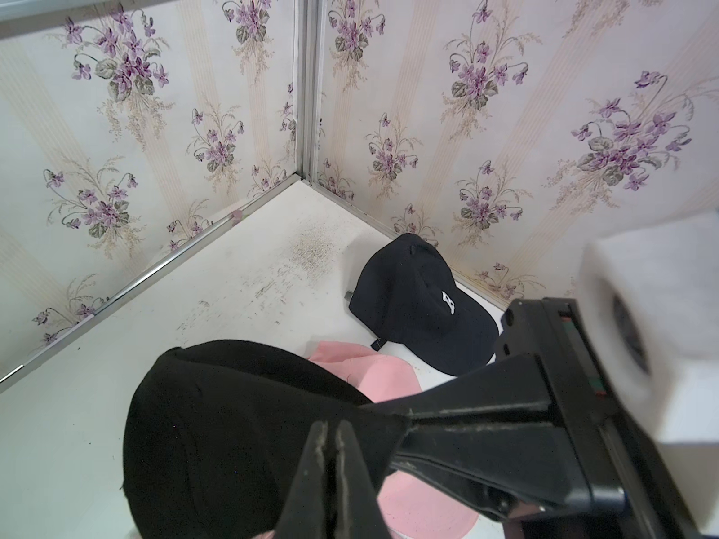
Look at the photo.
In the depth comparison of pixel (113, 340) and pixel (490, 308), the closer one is pixel (113, 340).
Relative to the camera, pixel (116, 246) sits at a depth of 47cm.
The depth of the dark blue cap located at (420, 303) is 48cm.
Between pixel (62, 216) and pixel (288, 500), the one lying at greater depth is pixel (62, 216).
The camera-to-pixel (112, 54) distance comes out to 35cm.
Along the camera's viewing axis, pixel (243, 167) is 63cm out.
